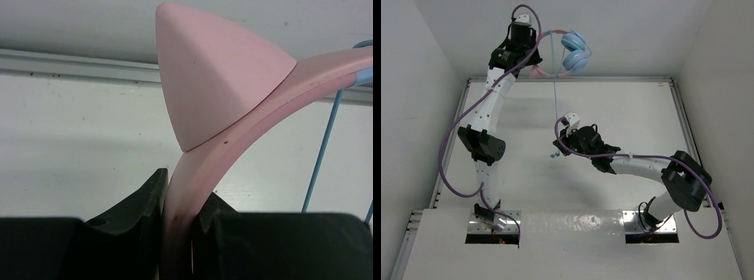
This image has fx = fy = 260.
How far apart, point to point, are the pink headband at <251, 109> and the point at <55, 205> in cm? Roughly is fine. Number only. Answer: 45
Depth estimate for the pink headband at <251, 109>, please. Answer in cm. Roughly is fine. Number only. Answer: 7
Report the depth value at the point at <36, 145>. Answer in cm. Roughly is fine. Number only. Answer: 45
Compute the depth of the point at <113, 90> in camera coordinates. Answer in cm. Roughly is fine. Number only. Answer: 50
what is distance of the point at <63, 164> to the camera
Answer in cm. Roughly is fine. Number only. Answer: 45
Does the point at <195, 94> appear deeper in the image than the point at <261, 207>? Answer: Nope.
Compute the depth of the point at <55, 205> in camera coordinates. Answer in cm. Roughly is fine. Number only. Answer: 43
Report the point-to-point distance between the point at <261, 207> and the point at <63, 164>. Answer in cm. Roughly is fine. Number only. Answer: 39
